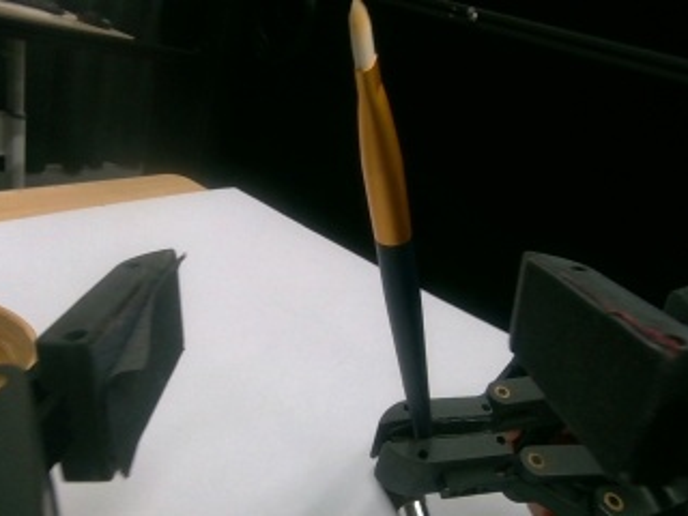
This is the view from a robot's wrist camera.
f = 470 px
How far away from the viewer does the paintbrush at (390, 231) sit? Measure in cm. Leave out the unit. 9.2
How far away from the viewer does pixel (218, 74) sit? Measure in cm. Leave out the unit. 141.0
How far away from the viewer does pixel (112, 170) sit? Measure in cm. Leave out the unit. 233.5
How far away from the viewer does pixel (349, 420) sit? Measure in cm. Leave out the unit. 30.5
